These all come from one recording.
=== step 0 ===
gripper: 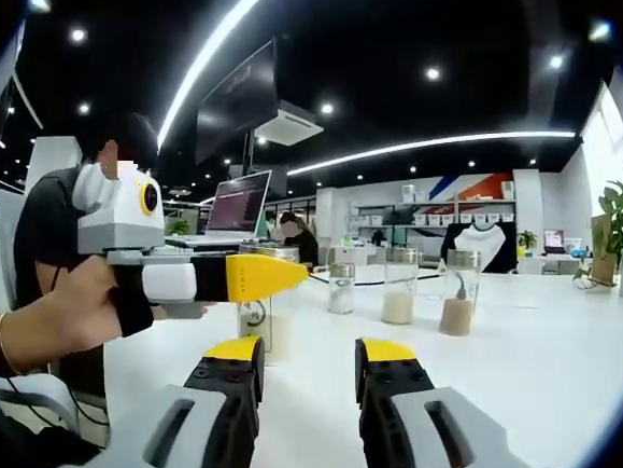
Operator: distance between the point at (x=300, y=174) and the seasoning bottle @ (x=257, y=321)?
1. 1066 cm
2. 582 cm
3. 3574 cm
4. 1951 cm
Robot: 2
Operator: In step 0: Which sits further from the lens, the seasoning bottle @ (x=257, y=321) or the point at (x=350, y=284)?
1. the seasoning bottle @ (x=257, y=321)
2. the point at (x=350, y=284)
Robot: 2
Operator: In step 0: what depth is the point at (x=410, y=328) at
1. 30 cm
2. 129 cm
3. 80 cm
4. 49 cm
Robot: 1
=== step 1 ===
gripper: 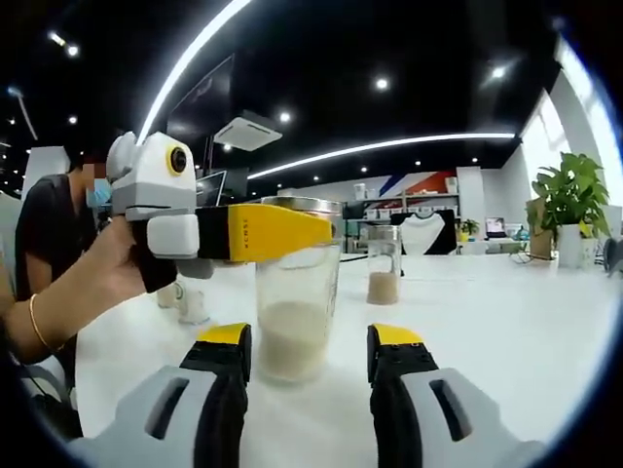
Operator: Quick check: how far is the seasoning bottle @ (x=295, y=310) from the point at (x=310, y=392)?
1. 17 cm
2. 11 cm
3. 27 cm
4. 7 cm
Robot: 4
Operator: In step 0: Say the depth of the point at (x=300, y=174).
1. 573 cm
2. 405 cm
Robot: 1
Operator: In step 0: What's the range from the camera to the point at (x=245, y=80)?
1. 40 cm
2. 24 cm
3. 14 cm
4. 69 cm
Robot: 4
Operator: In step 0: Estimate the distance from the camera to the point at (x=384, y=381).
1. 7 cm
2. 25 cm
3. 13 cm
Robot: 1
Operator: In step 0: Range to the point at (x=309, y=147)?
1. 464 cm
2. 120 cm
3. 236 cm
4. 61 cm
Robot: 1
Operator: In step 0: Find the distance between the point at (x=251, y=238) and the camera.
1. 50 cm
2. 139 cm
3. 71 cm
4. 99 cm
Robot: 3
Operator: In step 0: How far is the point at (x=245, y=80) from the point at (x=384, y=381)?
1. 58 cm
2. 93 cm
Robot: 2
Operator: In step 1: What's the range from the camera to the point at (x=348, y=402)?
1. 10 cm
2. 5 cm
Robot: 1
